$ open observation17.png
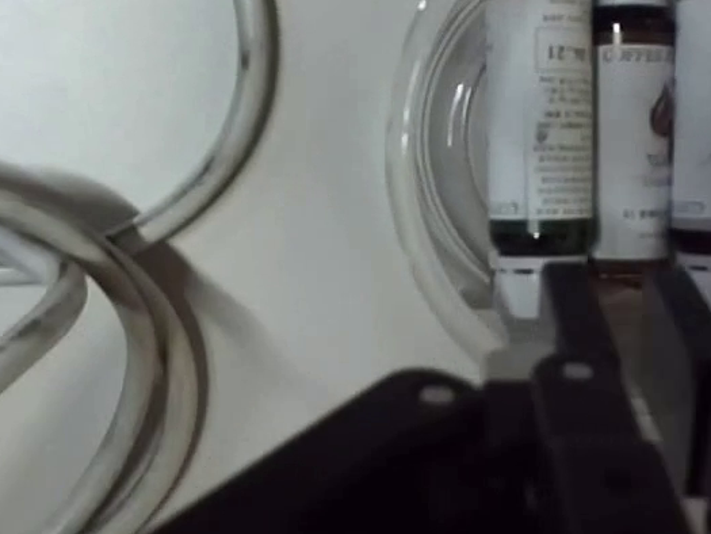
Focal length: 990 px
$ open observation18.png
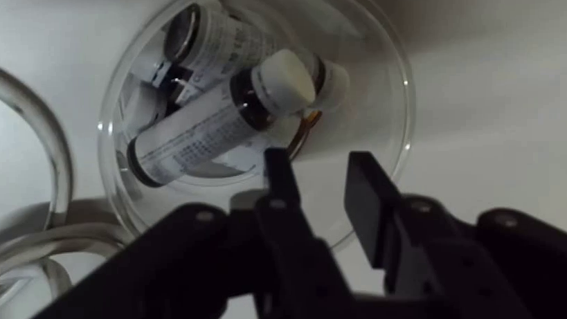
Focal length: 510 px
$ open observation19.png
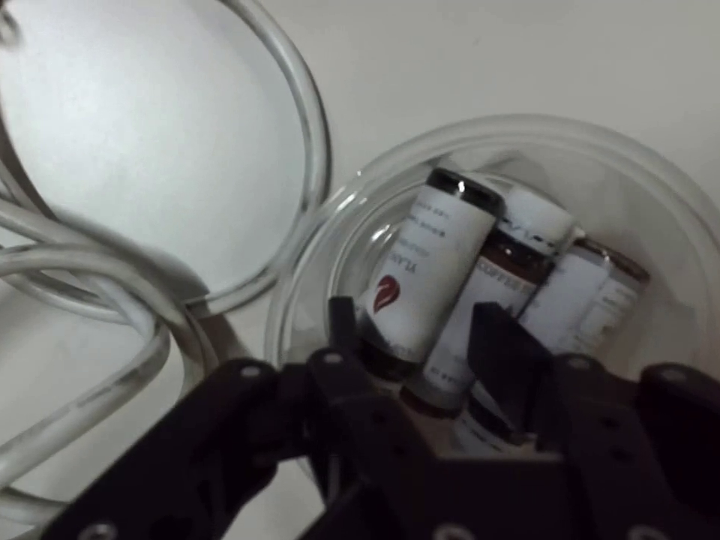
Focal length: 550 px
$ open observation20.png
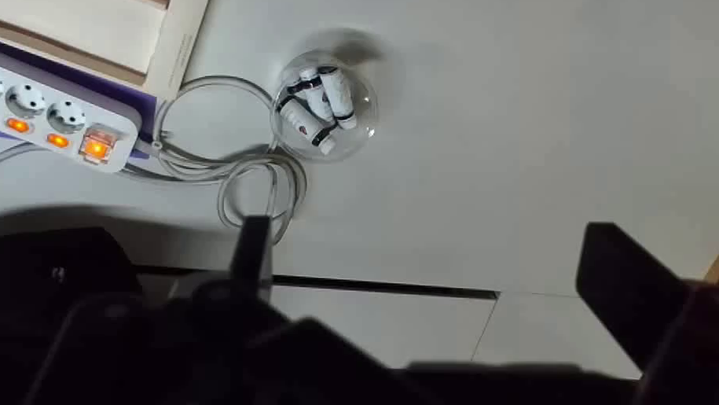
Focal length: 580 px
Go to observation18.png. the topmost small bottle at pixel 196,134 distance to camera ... 0.187 metres
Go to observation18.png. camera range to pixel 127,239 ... 0.244 metres
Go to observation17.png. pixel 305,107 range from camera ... 0.262 metres
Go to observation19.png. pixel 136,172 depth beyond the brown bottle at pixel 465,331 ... 0.028 metres
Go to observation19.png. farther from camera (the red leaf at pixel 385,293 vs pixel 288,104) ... Pixel 288,104
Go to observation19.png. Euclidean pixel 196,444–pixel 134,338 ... 0.127 metres
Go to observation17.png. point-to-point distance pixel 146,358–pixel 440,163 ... 0.090 metres
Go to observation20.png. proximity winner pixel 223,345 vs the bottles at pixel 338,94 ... Pixel 223,345
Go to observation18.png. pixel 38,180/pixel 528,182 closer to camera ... Pixel 38,180
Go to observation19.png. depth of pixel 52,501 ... 0.209 metres
